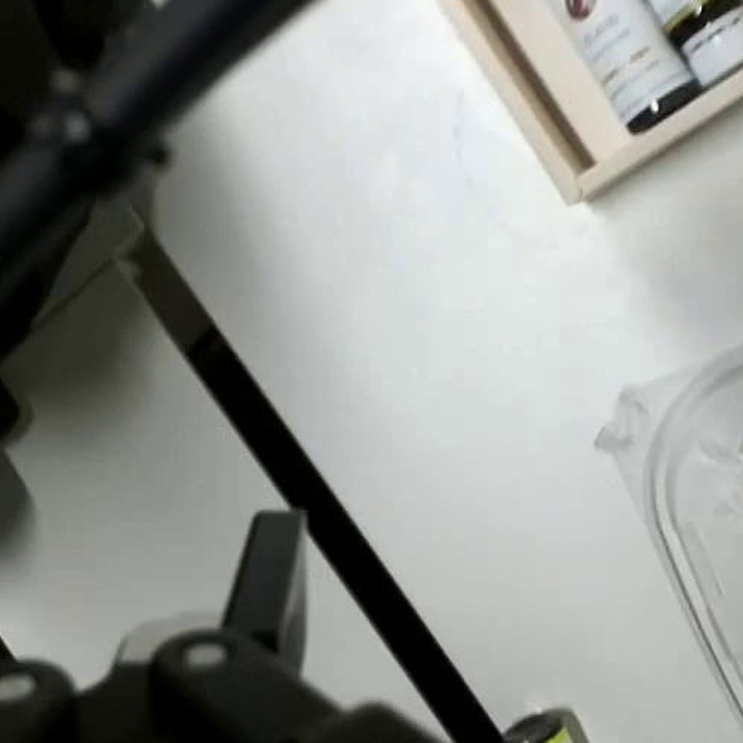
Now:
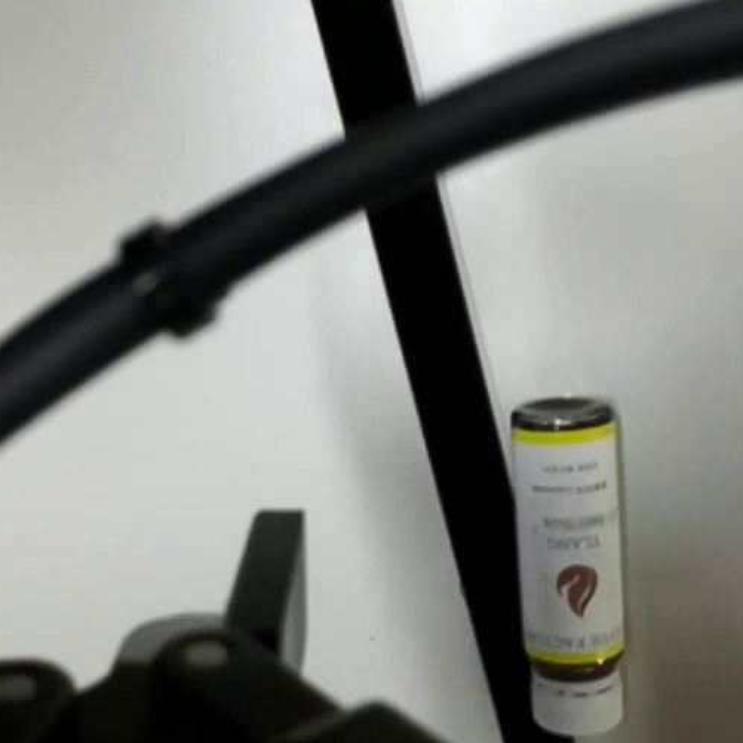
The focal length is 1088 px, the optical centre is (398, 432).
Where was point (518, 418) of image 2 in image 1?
[501, 742]
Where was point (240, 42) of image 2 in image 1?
hidden
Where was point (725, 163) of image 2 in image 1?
[572, 547]
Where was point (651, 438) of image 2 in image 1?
[599, 722]
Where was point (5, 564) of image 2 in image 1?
out of view
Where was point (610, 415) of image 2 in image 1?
[557, 725]
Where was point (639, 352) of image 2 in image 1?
[569, 671]
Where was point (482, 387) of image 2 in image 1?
[484, 716]
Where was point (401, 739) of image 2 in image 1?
on the gripper
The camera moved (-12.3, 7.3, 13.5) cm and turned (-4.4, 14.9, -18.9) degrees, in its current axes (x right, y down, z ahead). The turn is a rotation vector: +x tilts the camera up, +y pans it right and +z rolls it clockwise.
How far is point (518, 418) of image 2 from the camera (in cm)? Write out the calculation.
Same point in image 1: (501, 742)
Lens distortion: small
Without the rotation = (501, 742) rotated by (4.4, -14.9, 18.9) degrees = (128, 630)
Parallax in x = 128 − 518 = -390 px
Pixels from centre = 128 − 398 = -270 px
Depth = (focal length × move right − pixels from centre × move ahead) ÷ parallax = (1088 × (-12.3) − (-270) × 13.5) ÷ (-390) = (-13382.4 − (-3645)) ÷ (-390) = -9737.4 ÷ (-390) = 25.0 cm
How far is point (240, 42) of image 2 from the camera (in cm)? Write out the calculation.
Same point in image 1: hidden, so can't triangulate
Depth ≈ 25.6 cm
